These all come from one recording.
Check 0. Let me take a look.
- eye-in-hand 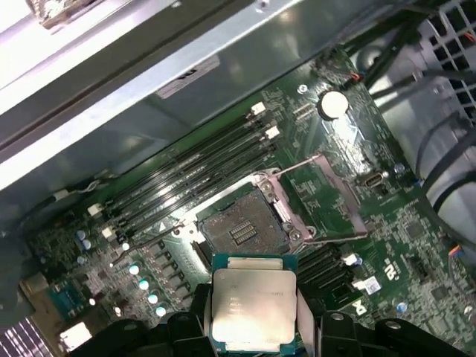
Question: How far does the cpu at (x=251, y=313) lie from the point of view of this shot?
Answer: In this image, the depth of the cpu at (x=251, y=313) is roughly 0.153 meters.

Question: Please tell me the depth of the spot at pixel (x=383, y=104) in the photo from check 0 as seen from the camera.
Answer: Measured from the camera, the spot at pixel (x=383, y=104) in the photo from check 0 is 0.251 meters away.

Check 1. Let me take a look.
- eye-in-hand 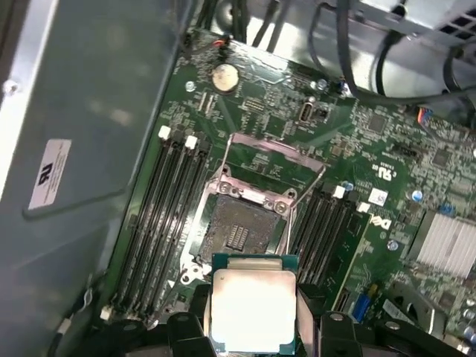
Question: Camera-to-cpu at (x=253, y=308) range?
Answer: The cpu at (x=253, y=308) has a depth from the camera of 0.151 meters.

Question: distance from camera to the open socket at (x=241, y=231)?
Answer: The camera's distance to the open socket at (x=241, y=231) comes out to 0.237 meters.

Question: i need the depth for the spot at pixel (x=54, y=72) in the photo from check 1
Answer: The camera is separated from the spot at pixel (x=54, y=72) in the photo from check 1 by 0.101 meters.

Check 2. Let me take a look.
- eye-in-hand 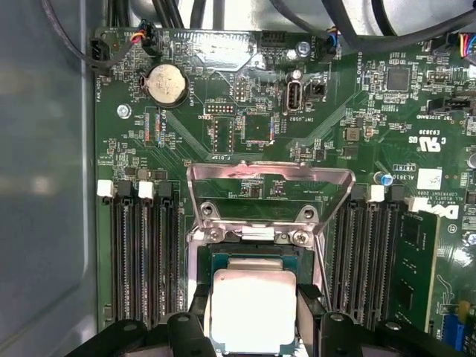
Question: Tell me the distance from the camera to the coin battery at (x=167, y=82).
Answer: The coin battery at (x=167, y=82) has a depth from the camera of 0.154 meters.

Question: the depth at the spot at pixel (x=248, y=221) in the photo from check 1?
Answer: The estimated depth of the spot at pixel (x=248, y=221) in the photo from check 1 from the camera is 0.236 meters.

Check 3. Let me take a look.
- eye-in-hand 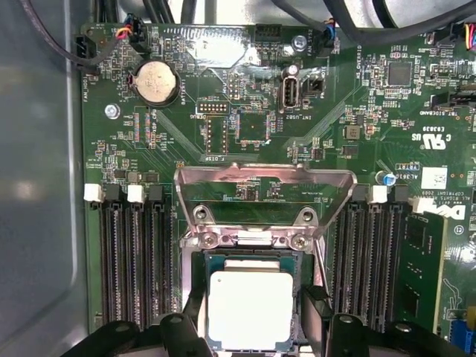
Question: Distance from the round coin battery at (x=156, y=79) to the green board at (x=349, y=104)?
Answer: Measured in 3D, the distance from the green board at (x=349, y=104) to the round coin battery at (x=156, y=79) is 0.100 meters.

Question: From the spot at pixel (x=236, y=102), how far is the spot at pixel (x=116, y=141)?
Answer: Taking depth into account, the spot at pixel (x=236, y=102) and the spot at pixel (x=116, y=141) are 0.067 meters apart.

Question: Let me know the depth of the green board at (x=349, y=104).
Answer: The camera's distance to the green board at (x=349, y=104) comes out to 0.153 meters.

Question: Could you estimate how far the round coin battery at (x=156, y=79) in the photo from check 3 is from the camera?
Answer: The photo places the round coin battery at (x=156, y=79) in the photo from check 3 at a depth of 0.146 meters.

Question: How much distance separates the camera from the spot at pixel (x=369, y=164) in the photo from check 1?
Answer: Looking through the camera, the spot at pixel (x=369, y=164) in the photo from check 1 is about 0.236 meters away.

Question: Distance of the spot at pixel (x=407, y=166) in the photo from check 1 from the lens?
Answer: The camera depth at the spot at pixel (x=407, y=166) in the photo from check 1 is 0.236 meters.

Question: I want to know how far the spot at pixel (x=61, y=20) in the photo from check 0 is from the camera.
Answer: The range from the camera to the spot at pixel (x=61, y=20) in the photo from check 0 is 0.257 meters.

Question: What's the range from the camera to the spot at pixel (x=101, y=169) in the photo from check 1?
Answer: From where the picture was taken, the spot at pixel (x=101, y=169) in the photo from check 1 is about 0.172 meters away.

